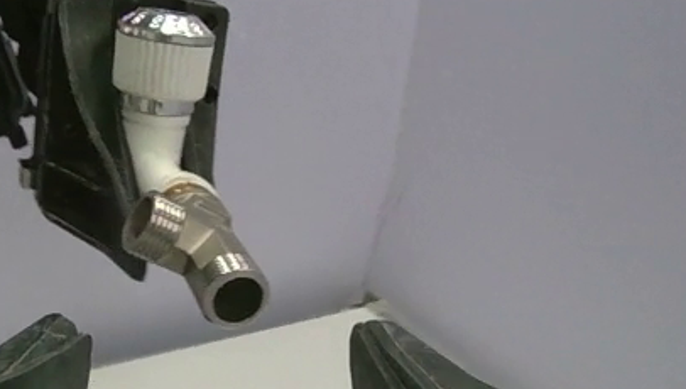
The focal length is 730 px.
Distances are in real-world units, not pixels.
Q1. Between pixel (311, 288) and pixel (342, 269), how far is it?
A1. 5.6 centimetres

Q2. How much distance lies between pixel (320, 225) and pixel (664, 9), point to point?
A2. 49.6 centimetres

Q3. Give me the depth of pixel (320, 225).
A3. 104.2 centimetres

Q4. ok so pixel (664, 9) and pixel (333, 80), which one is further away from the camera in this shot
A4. pixel (333, 80)

